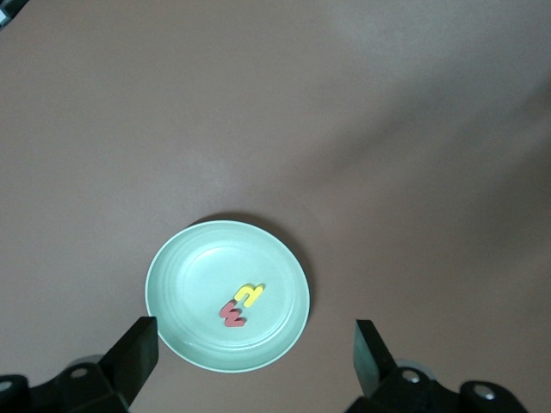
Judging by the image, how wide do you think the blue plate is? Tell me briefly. Close to 0.197 m.
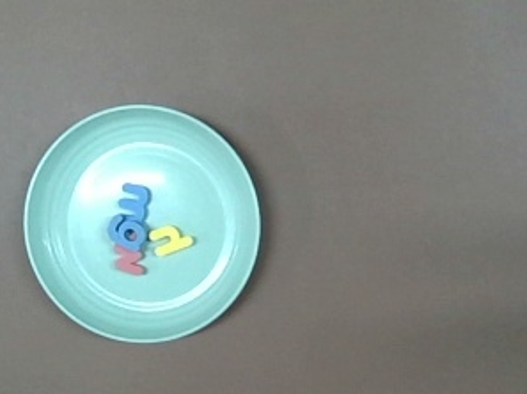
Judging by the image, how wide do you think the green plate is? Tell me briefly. Close to 0.198 m.
